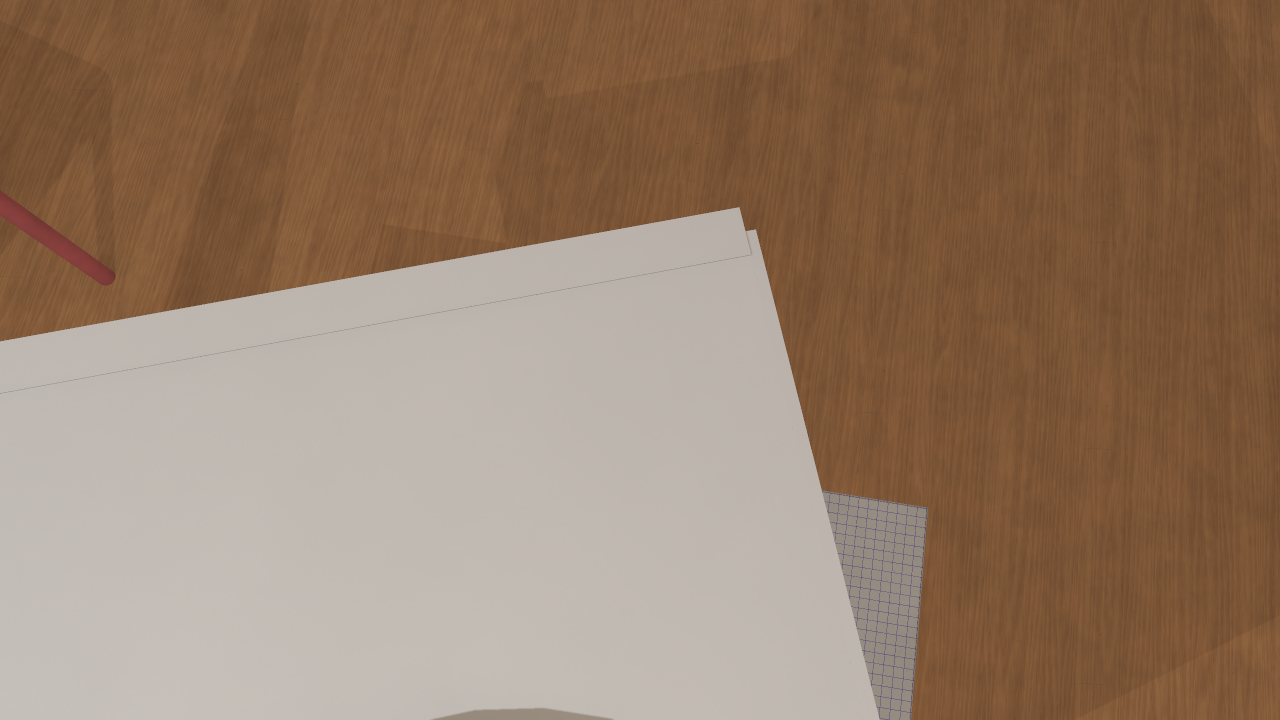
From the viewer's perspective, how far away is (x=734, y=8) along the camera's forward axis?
176.5cm

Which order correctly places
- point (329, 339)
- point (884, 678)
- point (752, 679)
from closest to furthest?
point (752, 679), point (329, 339), point (884, 678)

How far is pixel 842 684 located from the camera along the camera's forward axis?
269 millimetres

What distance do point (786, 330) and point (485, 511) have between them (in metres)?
1.34

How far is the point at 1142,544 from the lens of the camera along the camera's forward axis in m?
1.49

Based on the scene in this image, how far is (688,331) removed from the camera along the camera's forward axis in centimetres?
29.8

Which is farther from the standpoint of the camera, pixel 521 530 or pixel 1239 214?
pixel 1239 214

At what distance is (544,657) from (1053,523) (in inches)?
55.47

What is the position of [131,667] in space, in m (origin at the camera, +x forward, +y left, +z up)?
(0.270, 0.141, -0.085)

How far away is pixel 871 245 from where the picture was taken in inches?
64.28

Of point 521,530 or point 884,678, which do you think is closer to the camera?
point 521,530

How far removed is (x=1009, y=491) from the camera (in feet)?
4.97

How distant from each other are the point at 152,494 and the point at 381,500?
0.07 metres

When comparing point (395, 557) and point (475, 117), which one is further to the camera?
point (475, 117)

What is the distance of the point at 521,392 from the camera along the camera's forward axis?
292 mm

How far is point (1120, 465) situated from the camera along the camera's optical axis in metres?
1.53

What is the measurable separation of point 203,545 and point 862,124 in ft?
5.18

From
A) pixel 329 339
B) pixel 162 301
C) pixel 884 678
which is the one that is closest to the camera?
pixel 329 339

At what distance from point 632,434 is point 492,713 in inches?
3.42

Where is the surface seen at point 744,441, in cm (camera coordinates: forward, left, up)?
(28.8, -3.1, -2.4)

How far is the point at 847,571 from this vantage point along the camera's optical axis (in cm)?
80.2

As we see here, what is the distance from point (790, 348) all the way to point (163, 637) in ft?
4.48

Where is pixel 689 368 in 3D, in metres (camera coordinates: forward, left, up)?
(0.295, -0.015, -0.003)
